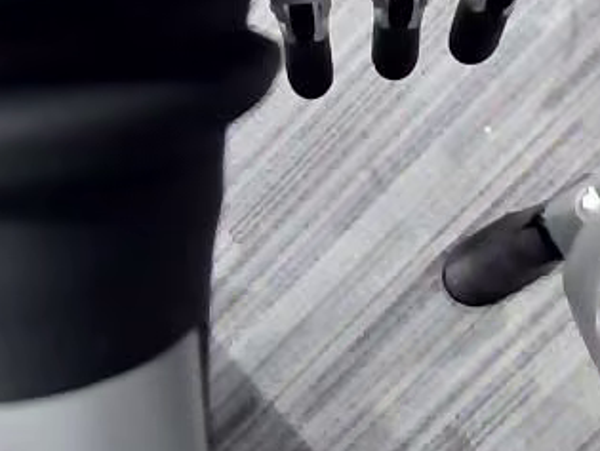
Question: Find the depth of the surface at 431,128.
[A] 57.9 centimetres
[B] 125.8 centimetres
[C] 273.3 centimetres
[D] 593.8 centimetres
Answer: A

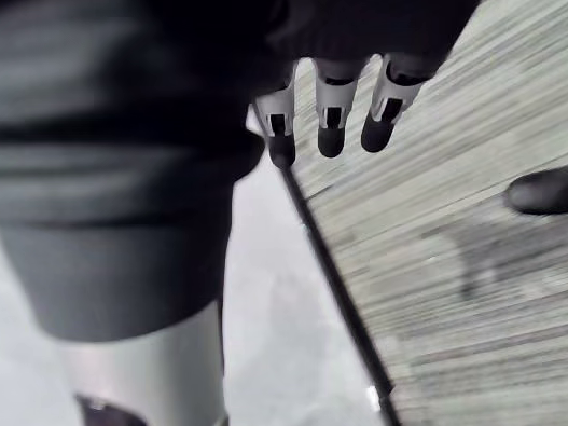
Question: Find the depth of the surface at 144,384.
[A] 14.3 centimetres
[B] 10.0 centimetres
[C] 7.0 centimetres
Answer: C

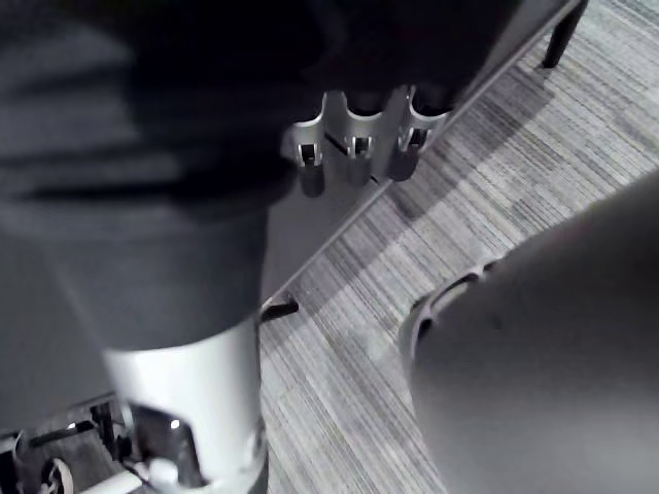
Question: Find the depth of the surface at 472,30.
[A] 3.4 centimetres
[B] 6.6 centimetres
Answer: B

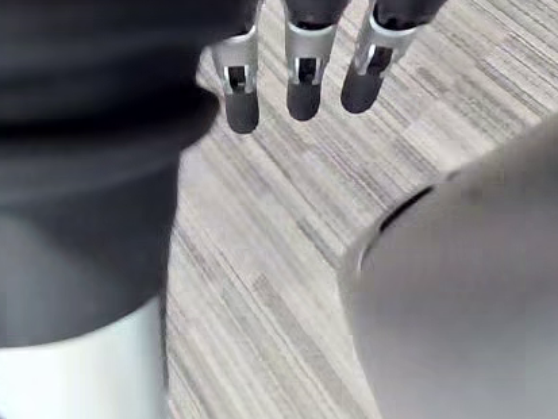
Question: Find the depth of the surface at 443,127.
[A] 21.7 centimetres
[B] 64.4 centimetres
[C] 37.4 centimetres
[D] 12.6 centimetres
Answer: B

